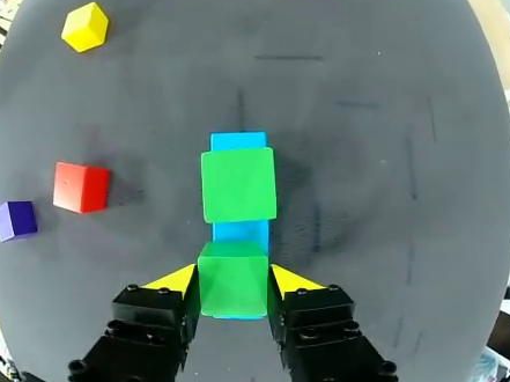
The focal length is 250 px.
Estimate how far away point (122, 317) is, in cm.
6.9
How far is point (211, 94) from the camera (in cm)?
16.0
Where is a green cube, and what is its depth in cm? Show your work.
Location: (238, 178)
Endpoints: (203, 188), (274, 182)
Apparent size = √((274 − 203)² + (188 − 182)²) = 71 px
Real size ≈ 2.9 cm
Depth = focal length × real size ÷ apparent size = 250 × 2.9 ÷ 71 = 10.2 cm
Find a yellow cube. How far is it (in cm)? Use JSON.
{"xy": [87, 24], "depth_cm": 13.7}
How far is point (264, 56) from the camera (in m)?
0.160
